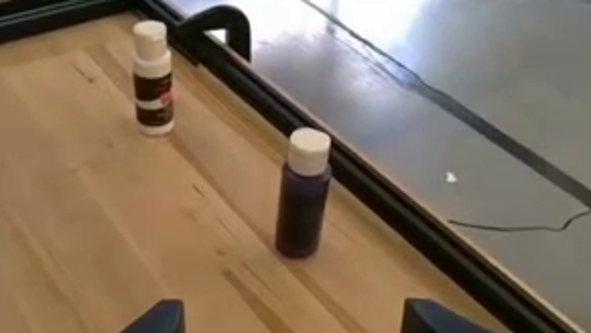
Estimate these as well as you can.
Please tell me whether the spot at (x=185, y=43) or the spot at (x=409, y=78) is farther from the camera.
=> The spot at (x=409, y=78).
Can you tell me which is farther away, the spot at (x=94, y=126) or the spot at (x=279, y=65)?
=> The spot at (x=279, y=65).
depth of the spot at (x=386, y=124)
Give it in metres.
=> 2.16 m.
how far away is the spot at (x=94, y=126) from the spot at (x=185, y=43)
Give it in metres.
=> 0.16 m.
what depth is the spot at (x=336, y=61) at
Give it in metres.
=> 2.45 m.
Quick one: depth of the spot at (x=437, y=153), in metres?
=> 2.06 m.
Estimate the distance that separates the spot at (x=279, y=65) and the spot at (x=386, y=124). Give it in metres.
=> 0.48 m.
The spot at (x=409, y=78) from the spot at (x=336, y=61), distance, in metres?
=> 0.27 m.
